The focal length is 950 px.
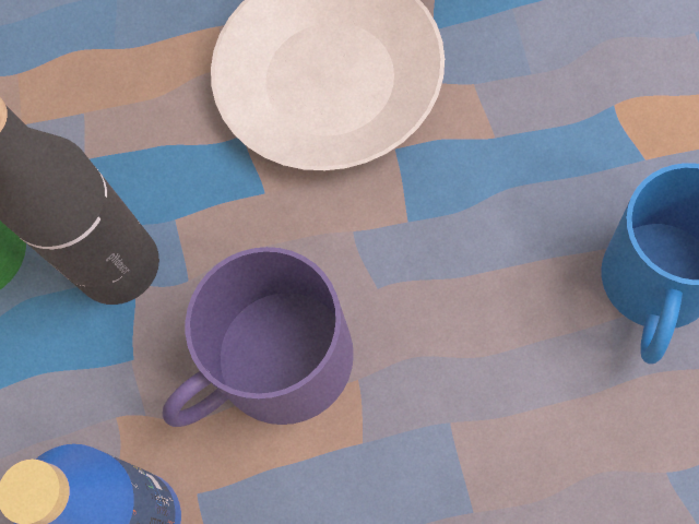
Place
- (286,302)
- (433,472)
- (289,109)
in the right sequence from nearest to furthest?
1. (433,472)
2. (286,302)
3. (289,109)

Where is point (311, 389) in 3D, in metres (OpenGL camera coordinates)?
(-0.022, -0.074, -0.556)

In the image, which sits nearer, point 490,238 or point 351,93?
point 490,238

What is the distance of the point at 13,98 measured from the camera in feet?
2.360

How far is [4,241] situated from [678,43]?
1.622ft

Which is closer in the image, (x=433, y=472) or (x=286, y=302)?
(x=433, y=472)

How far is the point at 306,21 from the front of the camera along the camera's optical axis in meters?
0.712

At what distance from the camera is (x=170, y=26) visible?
728mm

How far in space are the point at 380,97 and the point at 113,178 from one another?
0.664 feet

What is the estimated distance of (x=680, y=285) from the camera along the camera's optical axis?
21.04 inches

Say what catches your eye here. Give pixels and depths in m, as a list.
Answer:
- bottle (49, 193): 0.511 m
- mug (264, 340): 0.634 m

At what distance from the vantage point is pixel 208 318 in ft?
1.945

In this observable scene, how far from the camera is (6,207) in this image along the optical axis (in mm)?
514

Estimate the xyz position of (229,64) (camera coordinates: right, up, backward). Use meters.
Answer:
(-0.087, 0.143, -0.691)

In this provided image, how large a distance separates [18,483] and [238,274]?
0.629 ft

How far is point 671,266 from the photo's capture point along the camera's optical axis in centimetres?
62.5

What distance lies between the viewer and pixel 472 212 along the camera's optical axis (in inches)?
25.79

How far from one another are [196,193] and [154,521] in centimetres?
23.8
